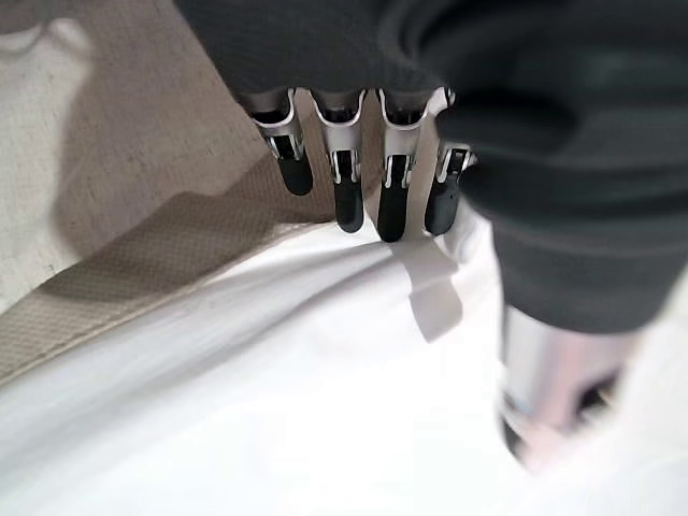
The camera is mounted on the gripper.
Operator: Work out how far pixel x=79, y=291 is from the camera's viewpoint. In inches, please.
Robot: 6.2 inches
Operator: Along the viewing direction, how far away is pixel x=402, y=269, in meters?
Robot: 0.170 meters
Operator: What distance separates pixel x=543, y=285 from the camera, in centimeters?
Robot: 7.1 centimeters
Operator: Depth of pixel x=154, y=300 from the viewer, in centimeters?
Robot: 15.4 centimeters
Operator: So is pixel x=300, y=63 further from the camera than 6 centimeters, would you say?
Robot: yes
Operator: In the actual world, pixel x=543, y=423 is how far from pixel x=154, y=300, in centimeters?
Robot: 15.8 centimeters
